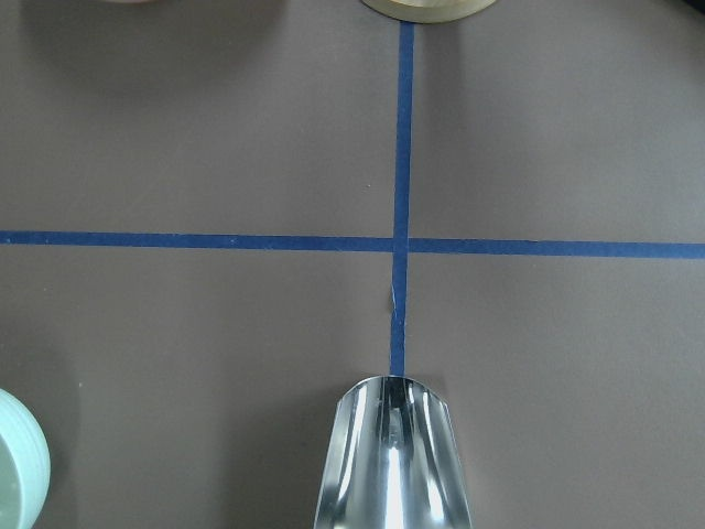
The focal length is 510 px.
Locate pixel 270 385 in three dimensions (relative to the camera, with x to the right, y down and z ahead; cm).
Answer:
(-5.8, 8.5, 35.5)

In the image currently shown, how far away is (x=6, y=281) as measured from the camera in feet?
1.23

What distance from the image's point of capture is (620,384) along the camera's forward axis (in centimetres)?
33.7

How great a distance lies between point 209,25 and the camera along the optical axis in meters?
0.37

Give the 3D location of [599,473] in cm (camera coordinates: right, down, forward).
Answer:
(16.2, 13.9, 33.5)

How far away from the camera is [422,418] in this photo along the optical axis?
33.3 centimetres

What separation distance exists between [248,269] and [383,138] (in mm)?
133

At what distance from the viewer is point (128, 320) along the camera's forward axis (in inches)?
14.41

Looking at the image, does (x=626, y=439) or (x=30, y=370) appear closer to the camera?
(x=626, y=439)

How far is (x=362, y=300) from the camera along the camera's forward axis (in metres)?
0.35

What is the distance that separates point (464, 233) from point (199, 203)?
0.618 ft

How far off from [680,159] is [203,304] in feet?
1.12

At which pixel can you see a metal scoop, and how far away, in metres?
(391, 457), 0.326 metres

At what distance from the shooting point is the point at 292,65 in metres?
0.37

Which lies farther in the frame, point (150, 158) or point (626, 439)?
point (150, 158)

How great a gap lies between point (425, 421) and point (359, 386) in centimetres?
4.9

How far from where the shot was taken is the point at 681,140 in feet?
1.12
